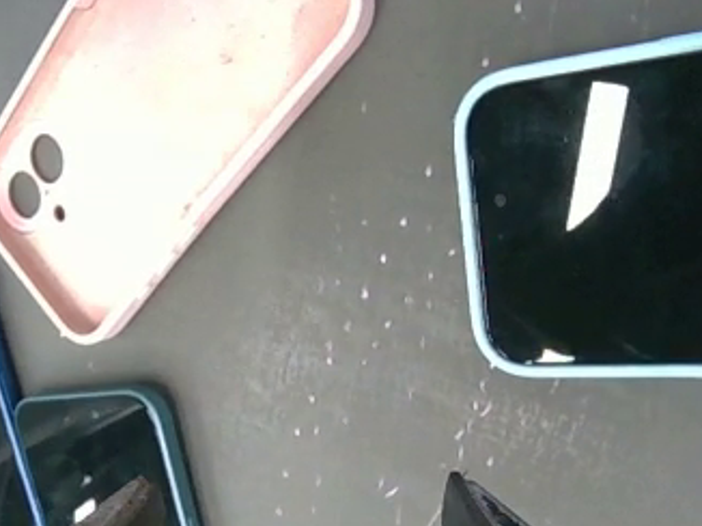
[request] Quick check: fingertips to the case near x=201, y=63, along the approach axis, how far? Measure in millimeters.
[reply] 151 millimeters
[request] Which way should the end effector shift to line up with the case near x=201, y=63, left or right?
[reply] Left
